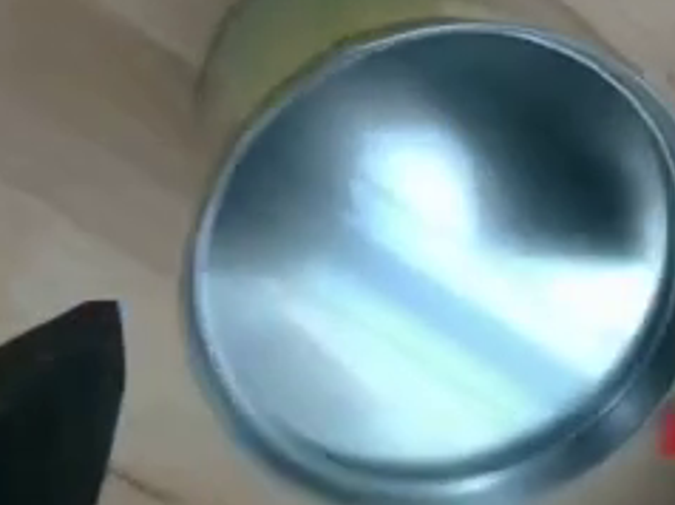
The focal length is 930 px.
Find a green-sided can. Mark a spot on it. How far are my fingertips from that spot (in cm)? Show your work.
Where the fingertips would meet: pixel (458, 353), depth ≈ 10.9 cm
Green-sided can: pixel (443, 270), depth ≈ 12.2 cm
Ahead = object depth - fingertip depth = 12.2 - 10.9 = 1.3 cm
Right of the fingertips ≈ -0.1 cm
Down from the fingertips ≈ -0.9 cm
Total distance = √(ahead² + right² + down²) = √(1.3² + (-0.1)² + (-0.9)²) = 1.6 cm
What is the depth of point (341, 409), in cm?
12.5
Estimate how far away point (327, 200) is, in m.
0.117
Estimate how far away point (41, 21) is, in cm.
19.9
